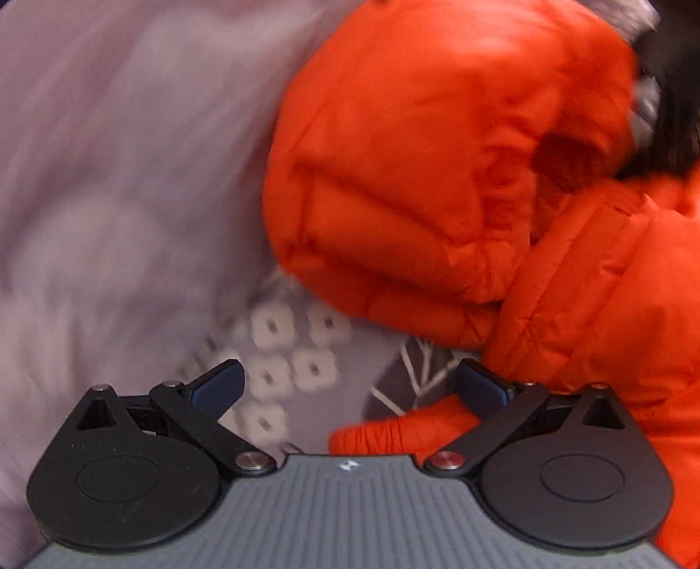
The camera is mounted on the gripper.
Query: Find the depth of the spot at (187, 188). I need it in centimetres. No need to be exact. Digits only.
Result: 11
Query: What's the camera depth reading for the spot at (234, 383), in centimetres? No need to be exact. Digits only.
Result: 13
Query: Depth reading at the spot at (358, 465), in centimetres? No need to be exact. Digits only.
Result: 6
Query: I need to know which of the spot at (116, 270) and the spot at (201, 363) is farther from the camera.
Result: spot at (201, 363)
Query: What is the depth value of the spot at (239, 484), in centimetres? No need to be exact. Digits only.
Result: 5
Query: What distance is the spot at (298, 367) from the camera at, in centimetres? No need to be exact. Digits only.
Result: 15
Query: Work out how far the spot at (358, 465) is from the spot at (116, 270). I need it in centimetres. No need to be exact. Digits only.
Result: 11
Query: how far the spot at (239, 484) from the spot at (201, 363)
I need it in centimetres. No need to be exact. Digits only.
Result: 11
